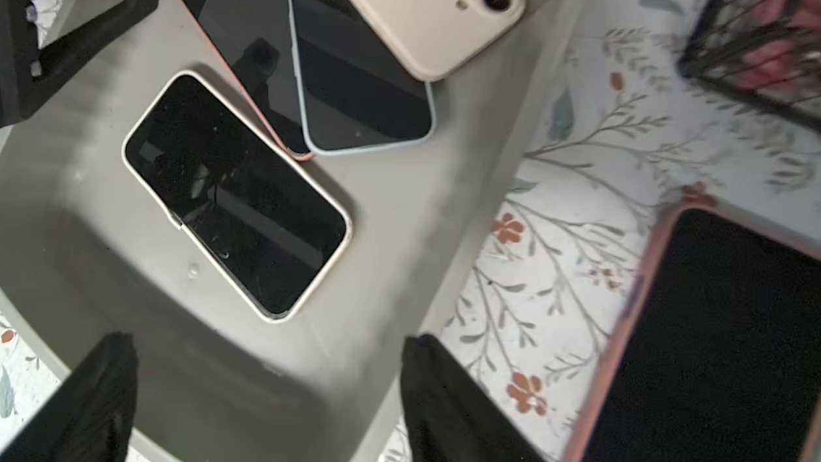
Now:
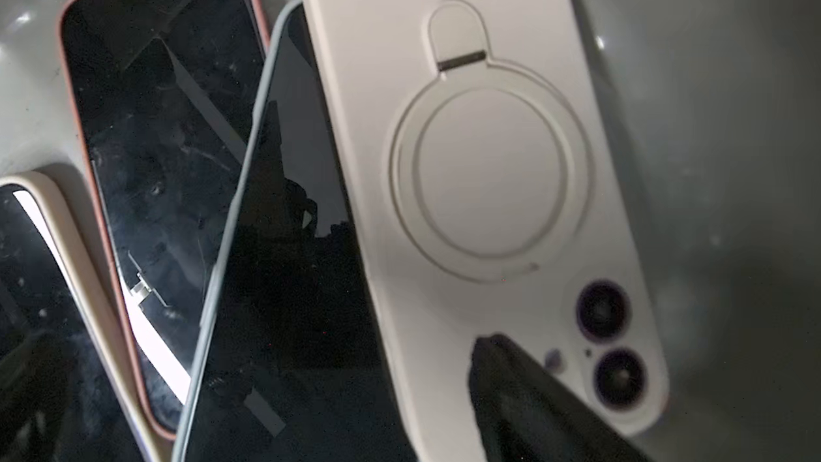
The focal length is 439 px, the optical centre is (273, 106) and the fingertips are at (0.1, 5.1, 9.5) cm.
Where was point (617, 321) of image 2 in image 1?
out of view
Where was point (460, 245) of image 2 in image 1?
out of view
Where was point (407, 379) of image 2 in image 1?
[397, 38]
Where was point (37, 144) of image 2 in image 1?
[186, 58]
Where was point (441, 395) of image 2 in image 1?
[417, 37]
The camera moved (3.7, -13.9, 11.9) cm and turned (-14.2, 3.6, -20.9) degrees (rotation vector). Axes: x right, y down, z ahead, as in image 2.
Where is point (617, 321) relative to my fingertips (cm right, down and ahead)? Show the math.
Match in image 1: out of view, so can't triangulate
Depth ≈ 11.7 cm
Right of the camera ≈ 9.2 cm
Down from the camera ≈ 5.4 cm
From the fingertips = (right, down, depth) − fingertips = (9.2, 5.4, 11.7) − (0.1, 5.1, 9.5) = (9.1, 0.3, 2.2) cm
Between the fingers? no
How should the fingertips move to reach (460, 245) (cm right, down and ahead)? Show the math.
Match in image 1: out of view, so can't triangulate
Depth ≈ 12.0 cm
Right of the camera ≈ 5.1 cm
Down from the camera ≈ 3.6 cm
From the fingertips = (right, down, depth) − fingertips = (5.1, 3.6, 12.0) − (0.1, 5.1, 9.5) = (5.0, -1.5, 2.5) cm
Between the fingers? no
